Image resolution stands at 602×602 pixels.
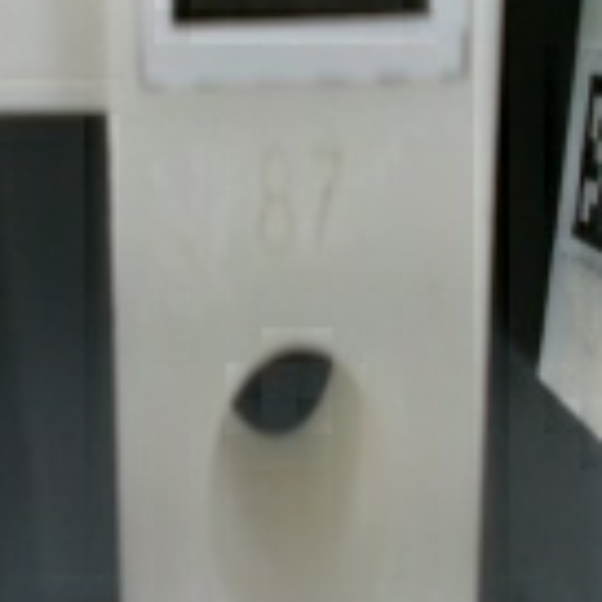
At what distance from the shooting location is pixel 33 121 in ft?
0.497

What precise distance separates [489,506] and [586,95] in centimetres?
5.8

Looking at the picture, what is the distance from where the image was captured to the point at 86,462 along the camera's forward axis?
0.162 meters

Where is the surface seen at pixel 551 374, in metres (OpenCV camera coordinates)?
(0.057, 0.009, 0.166)

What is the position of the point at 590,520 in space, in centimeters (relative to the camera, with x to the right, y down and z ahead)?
(7.0, 3.0, 17.8)

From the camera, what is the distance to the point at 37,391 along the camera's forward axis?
0.159 m

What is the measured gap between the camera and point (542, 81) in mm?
164

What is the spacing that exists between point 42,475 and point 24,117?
4.8 centimetres

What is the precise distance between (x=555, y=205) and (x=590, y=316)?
0.068 feet

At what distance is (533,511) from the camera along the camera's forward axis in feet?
0.579

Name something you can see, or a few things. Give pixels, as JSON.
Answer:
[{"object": "tagged panel", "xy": [294, 462]}]

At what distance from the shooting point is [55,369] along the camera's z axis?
0.521ft

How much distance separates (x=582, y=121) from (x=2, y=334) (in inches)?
5.23

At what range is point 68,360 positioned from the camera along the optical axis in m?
0.159

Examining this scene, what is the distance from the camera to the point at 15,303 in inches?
6.14
